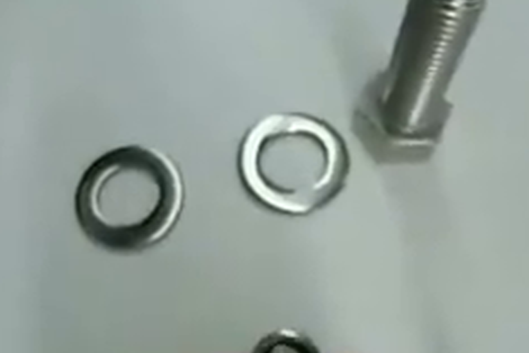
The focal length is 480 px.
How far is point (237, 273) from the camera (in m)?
0.138
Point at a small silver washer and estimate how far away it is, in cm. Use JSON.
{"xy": [291, 203], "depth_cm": 14.8}
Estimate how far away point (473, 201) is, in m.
0.148
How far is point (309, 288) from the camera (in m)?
0.135
